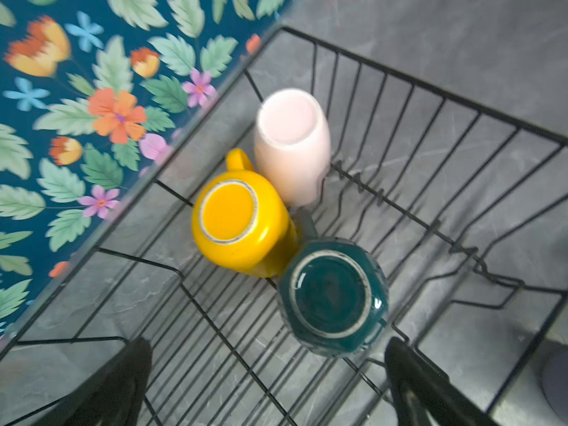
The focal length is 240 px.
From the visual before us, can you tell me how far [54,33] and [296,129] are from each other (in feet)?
0.954

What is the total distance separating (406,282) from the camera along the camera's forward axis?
26.3 centimetres

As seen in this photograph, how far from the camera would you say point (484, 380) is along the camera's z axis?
229 millimetres

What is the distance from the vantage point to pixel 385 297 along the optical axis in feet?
0.475

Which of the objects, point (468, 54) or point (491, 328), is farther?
point (468, 54)

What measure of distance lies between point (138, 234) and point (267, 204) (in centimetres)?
27.0

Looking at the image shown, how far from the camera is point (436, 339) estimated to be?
24.4cm

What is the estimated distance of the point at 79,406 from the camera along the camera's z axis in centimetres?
5.9

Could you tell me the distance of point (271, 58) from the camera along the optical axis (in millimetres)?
402

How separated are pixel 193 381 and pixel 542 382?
0.339 metres

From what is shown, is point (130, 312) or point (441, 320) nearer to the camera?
point (441, 320)

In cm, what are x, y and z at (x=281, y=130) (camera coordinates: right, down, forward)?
(-0.3, -6.2, 19.4)

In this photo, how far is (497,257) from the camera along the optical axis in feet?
0.838

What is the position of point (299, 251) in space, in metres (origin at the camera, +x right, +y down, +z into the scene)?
(0.009, 0.024, 0.157)

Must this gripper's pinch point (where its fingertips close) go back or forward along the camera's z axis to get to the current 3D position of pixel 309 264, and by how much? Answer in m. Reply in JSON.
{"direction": "forward", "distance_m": 0.057}

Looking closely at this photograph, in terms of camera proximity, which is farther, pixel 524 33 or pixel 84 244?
pixel 84 244

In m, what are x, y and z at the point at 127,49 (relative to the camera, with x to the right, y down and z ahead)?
(-0.207, -0.202, 0.302)

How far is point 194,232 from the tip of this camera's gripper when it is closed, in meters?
0.128

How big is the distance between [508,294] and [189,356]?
347 millimetres

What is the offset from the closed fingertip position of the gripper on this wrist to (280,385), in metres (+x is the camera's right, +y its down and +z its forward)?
(0.003, 0.122, 0.162)

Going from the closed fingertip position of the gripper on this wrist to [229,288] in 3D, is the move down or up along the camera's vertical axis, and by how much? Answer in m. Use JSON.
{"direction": "down", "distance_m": 0.038}

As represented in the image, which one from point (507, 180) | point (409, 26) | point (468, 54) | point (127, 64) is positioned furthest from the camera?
point (409, 26)

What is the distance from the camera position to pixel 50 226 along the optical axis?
34.0 cm

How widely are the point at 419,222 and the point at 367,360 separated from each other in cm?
14.4

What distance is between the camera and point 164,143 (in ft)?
1.354

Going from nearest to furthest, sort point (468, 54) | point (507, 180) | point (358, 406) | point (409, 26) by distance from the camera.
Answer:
1. point (358, 406)
2. point (507, 180)
3. point (468, 54)
4. point (409, 26)

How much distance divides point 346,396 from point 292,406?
56 mm
